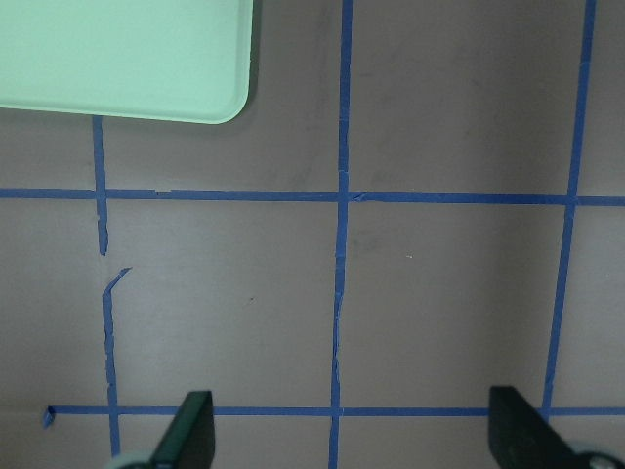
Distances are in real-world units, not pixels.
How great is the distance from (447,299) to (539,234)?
11.6cm

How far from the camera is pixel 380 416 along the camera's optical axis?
0.502 metres

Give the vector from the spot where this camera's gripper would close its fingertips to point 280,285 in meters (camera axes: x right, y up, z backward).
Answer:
(-0.047, 0.006, -0.313)

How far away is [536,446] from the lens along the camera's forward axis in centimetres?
11.4

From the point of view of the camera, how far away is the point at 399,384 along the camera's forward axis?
1.625 ft

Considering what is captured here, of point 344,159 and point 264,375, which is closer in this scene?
point 344,159

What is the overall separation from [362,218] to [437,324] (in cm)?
14.2

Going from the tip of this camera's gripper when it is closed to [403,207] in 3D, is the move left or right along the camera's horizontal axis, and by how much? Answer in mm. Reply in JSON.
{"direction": "right", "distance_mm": 80}

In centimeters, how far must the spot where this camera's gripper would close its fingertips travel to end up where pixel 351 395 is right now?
35.7

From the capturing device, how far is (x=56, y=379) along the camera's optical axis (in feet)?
1.596

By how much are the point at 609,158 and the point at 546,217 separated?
0.280 ft

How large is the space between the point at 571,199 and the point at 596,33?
162mm

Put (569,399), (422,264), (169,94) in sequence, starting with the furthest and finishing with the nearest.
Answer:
(569,399) → (422,264) → (169,94)

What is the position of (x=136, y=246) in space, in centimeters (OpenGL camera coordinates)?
(-18.2, -1.1, -46.4)

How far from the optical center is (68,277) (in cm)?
46.8

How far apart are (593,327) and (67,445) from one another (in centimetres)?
59.1

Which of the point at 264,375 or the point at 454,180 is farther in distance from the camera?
the point at 264,375

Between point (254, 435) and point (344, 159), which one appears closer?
point (344, 159)

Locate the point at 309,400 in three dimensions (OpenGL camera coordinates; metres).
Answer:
(-0.005, -0.179, -0.496)

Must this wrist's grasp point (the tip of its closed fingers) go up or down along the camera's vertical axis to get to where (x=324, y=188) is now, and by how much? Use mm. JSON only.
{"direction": "up", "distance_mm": 106}

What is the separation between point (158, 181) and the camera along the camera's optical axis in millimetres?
453

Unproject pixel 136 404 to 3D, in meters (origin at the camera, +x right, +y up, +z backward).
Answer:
(-0.193, -0.183, -0.493)

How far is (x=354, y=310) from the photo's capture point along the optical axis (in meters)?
0.480

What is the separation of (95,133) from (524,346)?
49.8cm

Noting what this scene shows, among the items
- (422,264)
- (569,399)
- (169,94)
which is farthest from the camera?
(569,399)

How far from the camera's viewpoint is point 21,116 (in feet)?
1.443

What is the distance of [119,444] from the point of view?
1.641 ft
